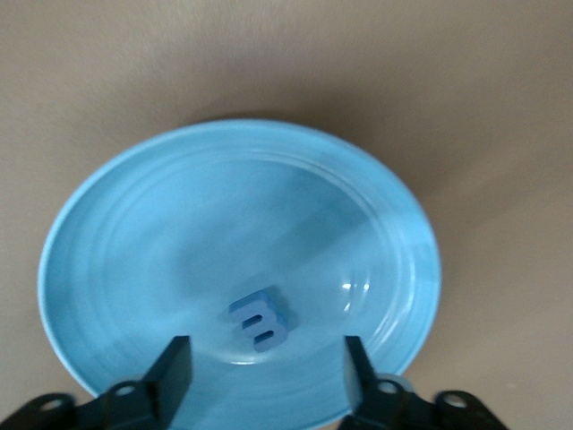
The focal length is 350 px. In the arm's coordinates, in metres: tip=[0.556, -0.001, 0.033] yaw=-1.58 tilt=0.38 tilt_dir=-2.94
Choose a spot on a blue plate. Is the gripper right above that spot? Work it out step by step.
Blue plate: pixel (134, 233)
Going straight down, the gripper lands at: (265, 304)
Offset right in the picture ≈ -0.062 m
Offset up in the picture ≈ 0.047 m
Picture right, in the arm's axes = (cos(yaw), sin(yaw)) = (cos(-1.58), sin(-1.58)) = (-0.009, -1.000)
Picture up, in the arm's axes = (-sin(yaw), cos(yaw)) = (1.000, -0.009)
Move = offset right · picture right + offset up · picture up = -0.062 · (-0.009, -1.000) + 0.047 · (1.000, -0.009) = (0.048, 0.062) m
New position = tip + move = (0.556, -0.001) + (0.048, 0.062) = (0.604, 0.061) m
Length of the move = √(0.048² + 0.062²) = 0.078 m
Lined up (within 0.02 m)? 0.078 ≥ 0.02, so no
